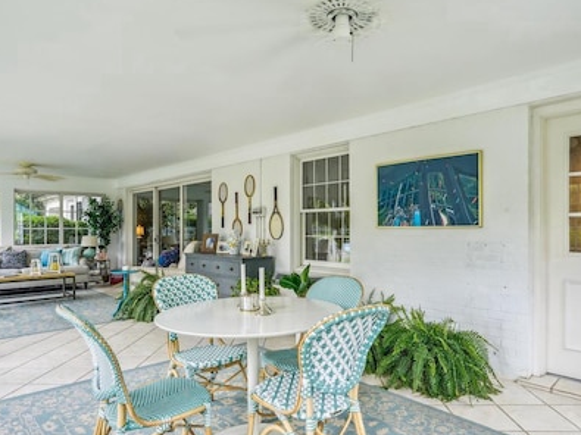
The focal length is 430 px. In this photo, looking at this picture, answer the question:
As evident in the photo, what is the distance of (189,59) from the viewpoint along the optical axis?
2.96 meters

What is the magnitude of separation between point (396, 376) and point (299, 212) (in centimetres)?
275

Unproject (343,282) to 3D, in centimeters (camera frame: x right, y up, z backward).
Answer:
(38, -47, -308)

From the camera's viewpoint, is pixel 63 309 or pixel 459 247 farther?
pixel 459 247

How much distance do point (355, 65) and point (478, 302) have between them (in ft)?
7.10

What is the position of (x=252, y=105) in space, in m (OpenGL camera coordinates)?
(-0.37, 1.09, -4.07)

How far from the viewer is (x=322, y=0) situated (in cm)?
176

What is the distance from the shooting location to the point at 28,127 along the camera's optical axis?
505 cm

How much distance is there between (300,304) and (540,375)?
81.6 inches

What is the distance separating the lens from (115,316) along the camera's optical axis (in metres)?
5.61

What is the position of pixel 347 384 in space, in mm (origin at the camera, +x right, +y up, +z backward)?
(265, -758, -1974)

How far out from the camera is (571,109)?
10.4 ft

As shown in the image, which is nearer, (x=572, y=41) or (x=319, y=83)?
(x=572, y=41)

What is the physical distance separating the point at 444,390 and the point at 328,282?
1.09m

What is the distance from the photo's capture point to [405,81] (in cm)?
337

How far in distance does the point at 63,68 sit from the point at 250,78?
4.51 feet

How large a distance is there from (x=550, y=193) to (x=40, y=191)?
9508 millimetres

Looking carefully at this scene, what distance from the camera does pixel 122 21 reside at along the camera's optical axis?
2.41 metres

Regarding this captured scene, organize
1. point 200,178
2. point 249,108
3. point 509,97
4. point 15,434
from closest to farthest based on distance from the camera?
point 15,434 → point 509,97 → point 249,108 → point 200,178

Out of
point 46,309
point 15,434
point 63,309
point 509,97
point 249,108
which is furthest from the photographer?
point 46,309

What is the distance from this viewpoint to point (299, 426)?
264cm

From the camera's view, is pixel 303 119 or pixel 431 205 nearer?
pixel 431 205

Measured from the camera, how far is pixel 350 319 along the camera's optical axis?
182cm
